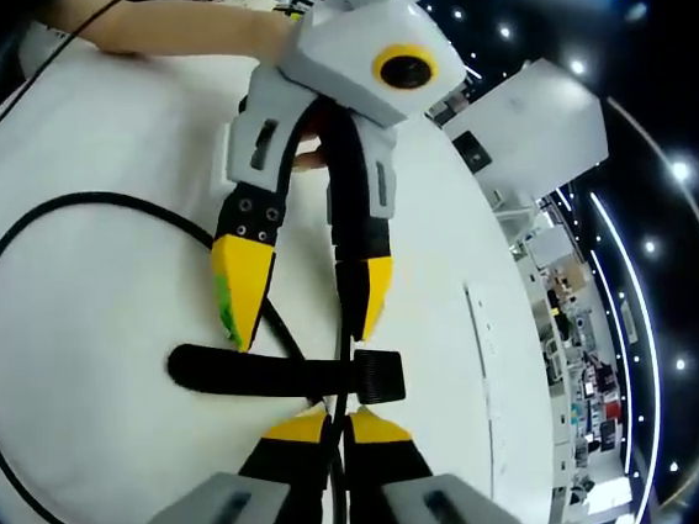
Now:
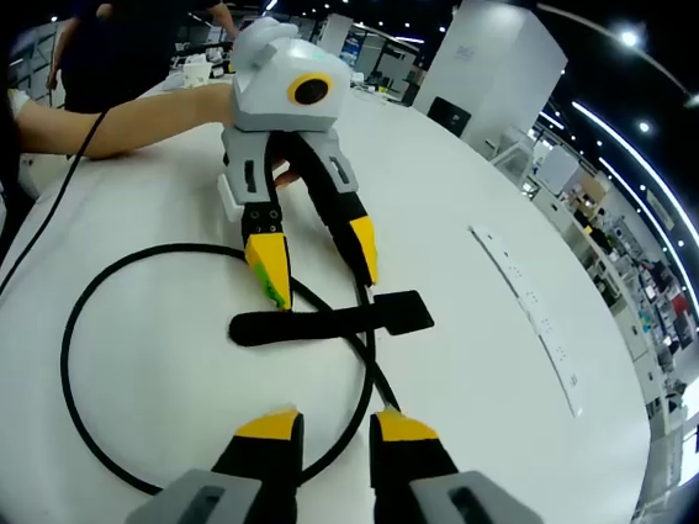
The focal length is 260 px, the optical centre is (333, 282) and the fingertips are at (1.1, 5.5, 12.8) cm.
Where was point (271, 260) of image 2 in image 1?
[242, 280]
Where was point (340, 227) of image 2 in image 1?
[353, 260]
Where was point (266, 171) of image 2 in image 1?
[289, 147]
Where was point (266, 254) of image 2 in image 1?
[238, 270]
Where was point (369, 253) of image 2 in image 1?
[373, 303]
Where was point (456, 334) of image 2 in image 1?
[421, 408]
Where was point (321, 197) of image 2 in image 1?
[344, 209]
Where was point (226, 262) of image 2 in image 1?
[185, 244]
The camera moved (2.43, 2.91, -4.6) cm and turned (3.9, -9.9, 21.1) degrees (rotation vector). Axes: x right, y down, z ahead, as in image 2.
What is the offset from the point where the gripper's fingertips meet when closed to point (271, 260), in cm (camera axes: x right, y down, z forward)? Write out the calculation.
Match in image 1: (242, 280)
Lens distortion: small
With the camera's turn undone = (242, 280) rotated by (-3.9, 9.9, -21.1) degrees = (297, 321)
Shift in y = 321 − 260 = 61 px
Pixels from centre = 321 − 282 = 39 px
Depth = (focal length × move down − pixels from centre × move ahead) / shift = (260 × 2.91 − 39 × (-4.6)) / 61 = (756.6 − (-179.4)) / 61 = 936 / 61 = 15.3 cm
Right of the camera = (x − centre x) × depth / focal length = (271 − 333) × 15.3 / 260 = -3.6 cm
Down from the camera = (y − centre y) × depth / focal length = (260 − 282) × 15.3 / 260 = -1.3 cm
From the fingertips = (right, down, depth) − fingertips = (-3.6, -1.3, 15.3) − (1.1, 5.5, 12.8) = (-4.7, -6.8, 2.5) cm
Between the fingers? no
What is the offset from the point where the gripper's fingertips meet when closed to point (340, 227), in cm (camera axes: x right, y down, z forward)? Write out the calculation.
Match in image 1: (353, 260)
Lens distortion: small
With the camera's turn undone = (353, 260) rotated by (-3.9, 9.9, -21.1) degrees = (392, 263)
Shift in x = 392 − 340 = 52 px
Pixels from centre = 392 − 333 = 59 px
Depth = (focal length × move right − pixels from centre × move ahead) / shift = (260 × 2.43 − 59 × (-4.6)) / 52 = (631.8 − (-271.4)) / 52 = 903.2 / 52 = 17.4 cm
Right of the camera = (x − centre x) × depth / focal length = (340 − 333) × 17.4 / 260 = 0.5 cm
Down from the camera = (y − centre y) × depth / focal length = (227 − 282) × 17.4 / 260 = -3.7 cm
From the fingertips = (right, down, depth) − fingertips = (0.5, -3.7, 17.4) − (1.1, 5.5, 12.8) = (-0.6, -9.2, 4.6) cm
Between the fingers? no
